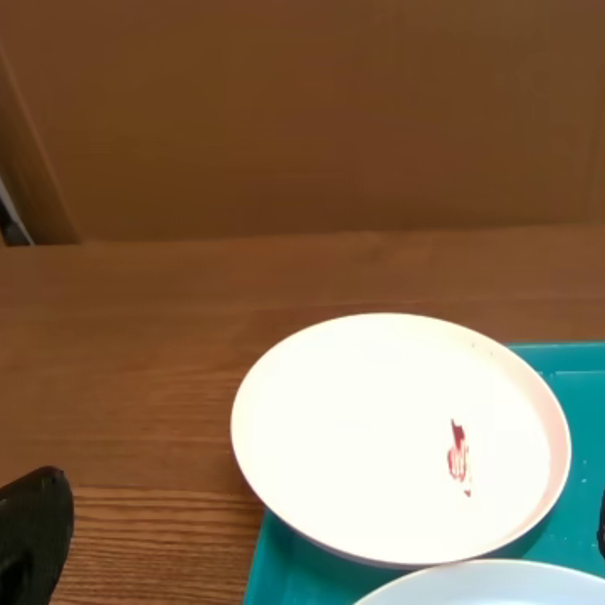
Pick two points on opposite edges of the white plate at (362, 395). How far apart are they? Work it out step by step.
Real size ≈ 17.8 cm
Opposite edges: (232, 440), (568, 440)
Size in the image = 568 - 232 = 336 px
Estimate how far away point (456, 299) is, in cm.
47.1
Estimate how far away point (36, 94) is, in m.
0.643
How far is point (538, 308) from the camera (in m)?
0.445
